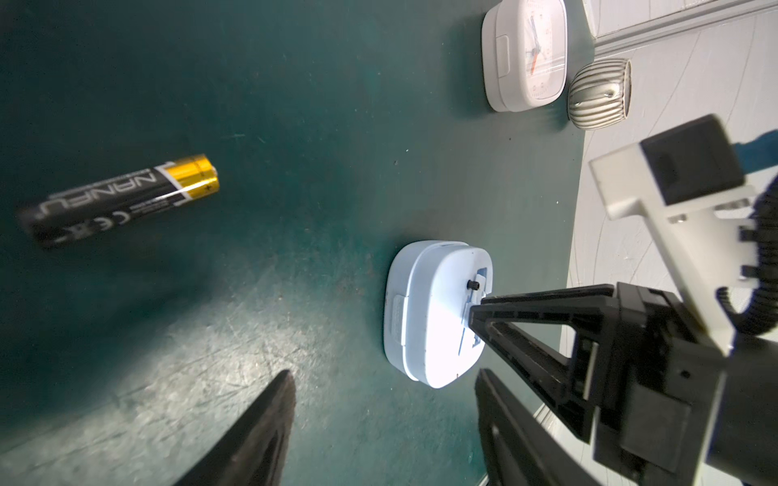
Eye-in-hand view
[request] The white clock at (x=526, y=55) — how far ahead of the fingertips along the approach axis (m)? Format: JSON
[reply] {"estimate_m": 0.206}
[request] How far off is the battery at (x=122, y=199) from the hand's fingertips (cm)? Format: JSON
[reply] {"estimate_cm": 10.2}
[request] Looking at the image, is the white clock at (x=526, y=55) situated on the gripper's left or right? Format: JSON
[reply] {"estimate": "right"}
